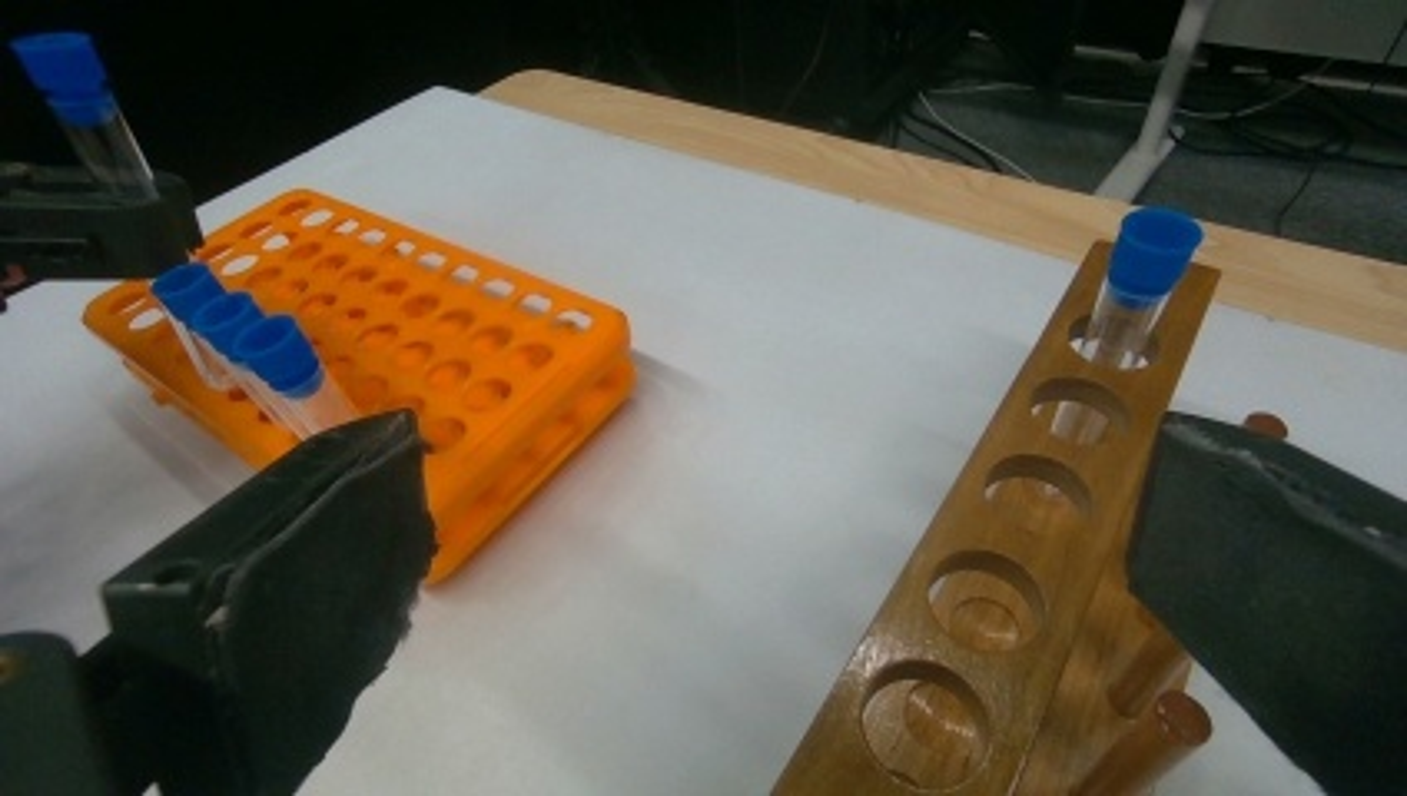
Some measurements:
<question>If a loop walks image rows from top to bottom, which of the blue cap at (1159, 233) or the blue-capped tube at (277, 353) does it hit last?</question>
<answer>the blue-capped tube</answer>
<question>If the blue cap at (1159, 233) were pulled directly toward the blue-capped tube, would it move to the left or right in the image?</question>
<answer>left</answer>
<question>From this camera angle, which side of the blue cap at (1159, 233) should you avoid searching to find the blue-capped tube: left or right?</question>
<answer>right</answer>
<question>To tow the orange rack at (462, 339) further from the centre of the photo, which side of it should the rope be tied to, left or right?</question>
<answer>left</answer>
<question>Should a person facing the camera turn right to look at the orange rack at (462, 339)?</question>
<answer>yes</answer>
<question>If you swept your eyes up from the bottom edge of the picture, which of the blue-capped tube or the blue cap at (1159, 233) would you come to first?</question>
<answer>the blue-capped tube</answer>
